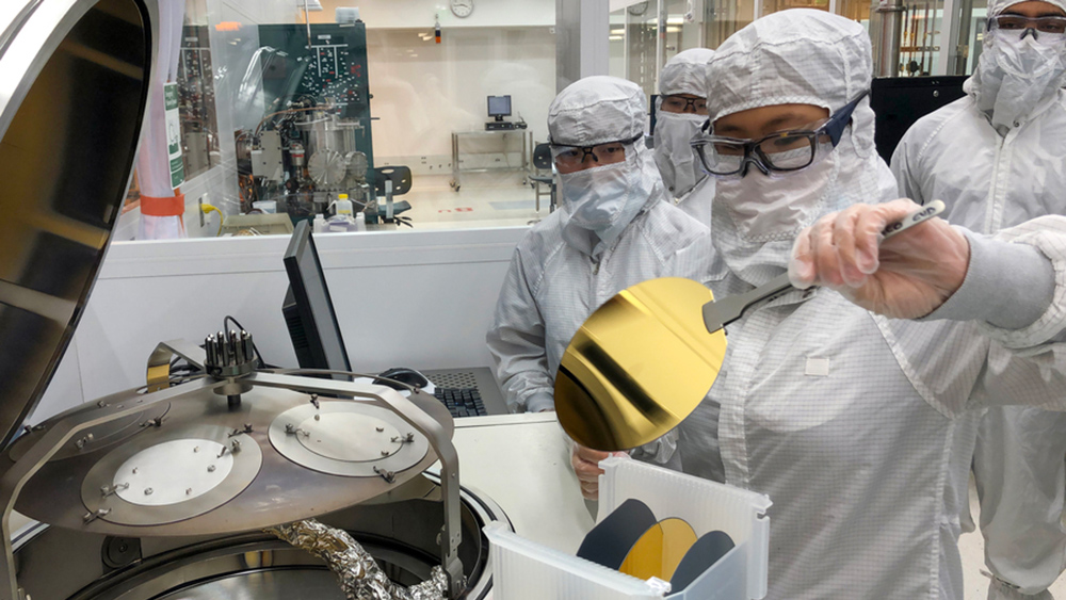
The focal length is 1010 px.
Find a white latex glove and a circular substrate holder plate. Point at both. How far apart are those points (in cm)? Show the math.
White latex glove: pixel (887, 266), depth: about 86.3 cm
Circular substrate holder plate: pixel (171, 474), depth: about 96.7 cm
Difference in the image plane: about 67.7 cm
Depth difference = 96.7 - 86.3 = 10.4 cm
Straight-line distance = sqrt(difference in the image plane^2 + depth difference^2) = sqrt(67.7^2 + 10.4^2) = 68.5 cm
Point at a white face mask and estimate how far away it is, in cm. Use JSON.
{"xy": [776, 200], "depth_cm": 113.4}
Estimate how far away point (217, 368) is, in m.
1.04
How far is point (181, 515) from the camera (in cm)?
92.7
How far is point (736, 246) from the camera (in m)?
1.19
